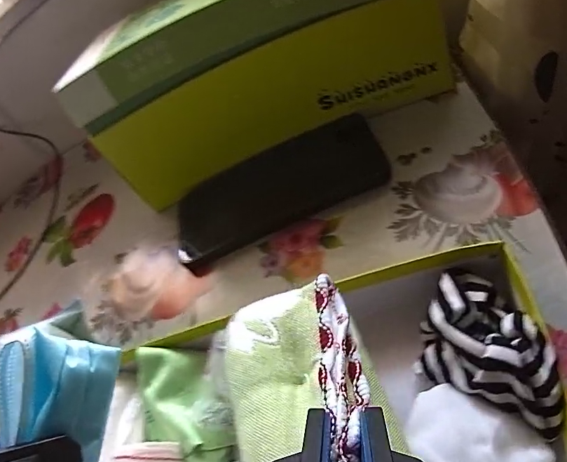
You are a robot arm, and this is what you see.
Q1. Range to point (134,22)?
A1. 0.316 m

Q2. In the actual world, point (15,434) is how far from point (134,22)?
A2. 0.309 m

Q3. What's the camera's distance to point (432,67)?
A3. 0.302 m

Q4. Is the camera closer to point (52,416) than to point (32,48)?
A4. yes

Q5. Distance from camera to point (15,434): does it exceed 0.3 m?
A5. no

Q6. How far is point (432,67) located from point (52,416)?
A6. 0.325 m

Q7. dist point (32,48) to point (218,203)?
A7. 0.320 m

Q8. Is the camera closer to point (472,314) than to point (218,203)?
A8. yes

